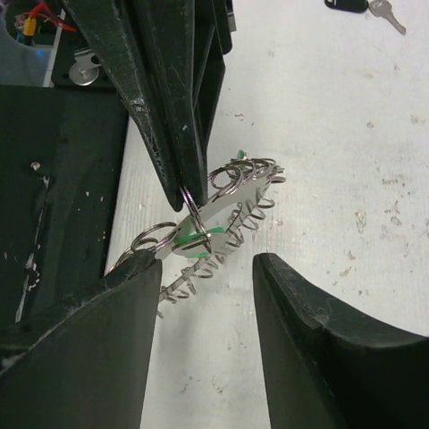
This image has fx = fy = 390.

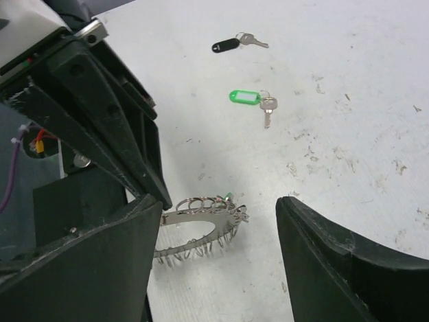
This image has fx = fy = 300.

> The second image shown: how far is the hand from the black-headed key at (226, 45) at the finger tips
approximately 42.0cm
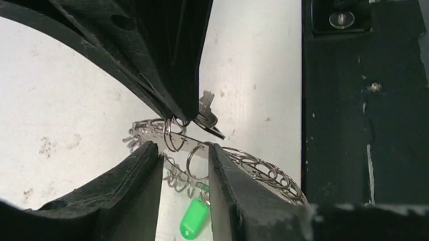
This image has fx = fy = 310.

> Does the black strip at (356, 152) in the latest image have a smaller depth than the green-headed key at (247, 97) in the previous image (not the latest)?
yep
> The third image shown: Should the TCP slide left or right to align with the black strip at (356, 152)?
right
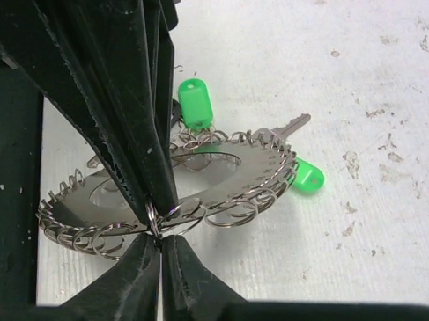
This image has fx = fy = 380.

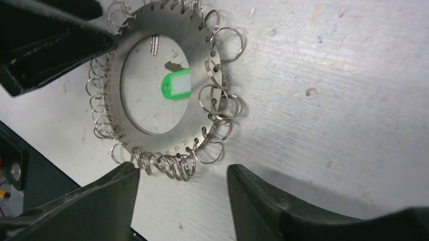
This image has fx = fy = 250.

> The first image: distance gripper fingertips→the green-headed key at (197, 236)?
approximately 2.3cm
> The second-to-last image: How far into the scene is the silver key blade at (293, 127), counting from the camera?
approximately 28.0cm
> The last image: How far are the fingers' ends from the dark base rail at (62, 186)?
approximately 24.7cm
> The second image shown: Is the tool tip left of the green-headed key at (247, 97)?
yep
